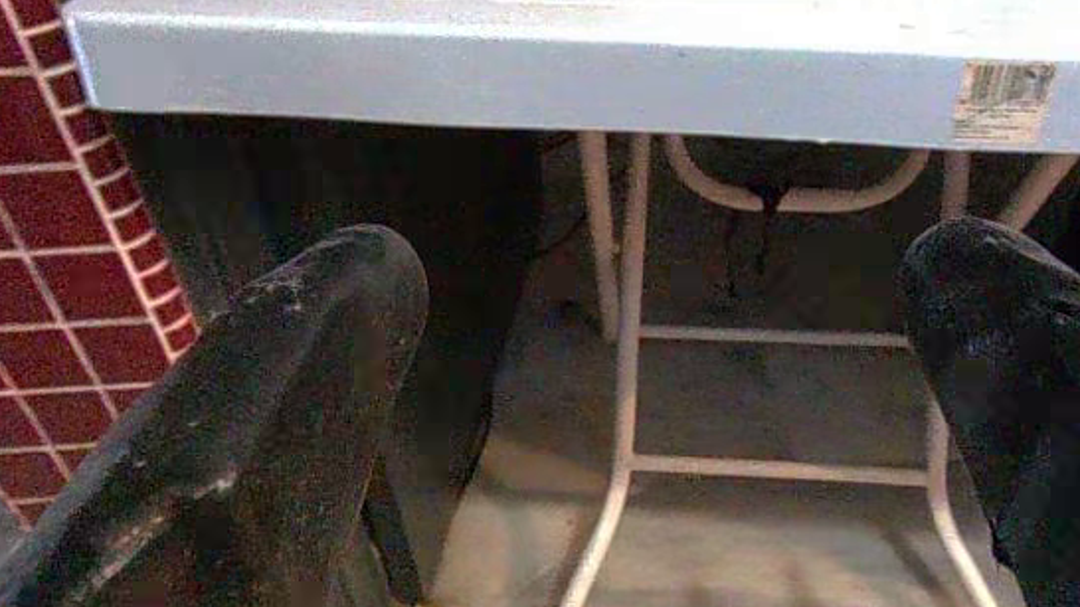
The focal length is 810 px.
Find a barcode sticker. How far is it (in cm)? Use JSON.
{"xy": [1005, 95], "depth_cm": 28.9}
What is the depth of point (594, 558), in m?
0.81
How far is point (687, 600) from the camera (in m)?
0.85
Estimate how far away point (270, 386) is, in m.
0.07
